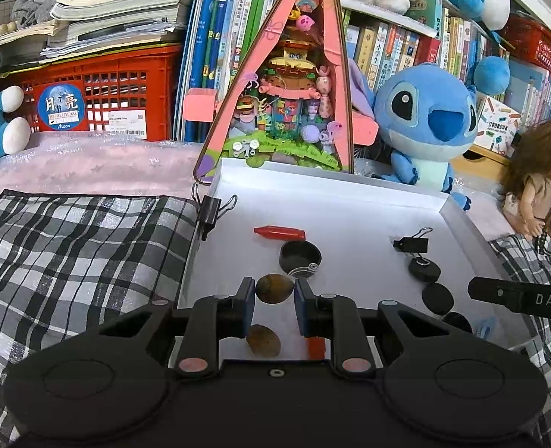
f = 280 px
What's the depth to the white tray located at [461, 220] (centimeters)?
29.6
How far off is the black lid located at [300, 257] from whoever took this picture (centimeters)?
22.4
am i right that the brown nut located at [274, 288] is further from camera than the red cap located at [278, 232]
No.
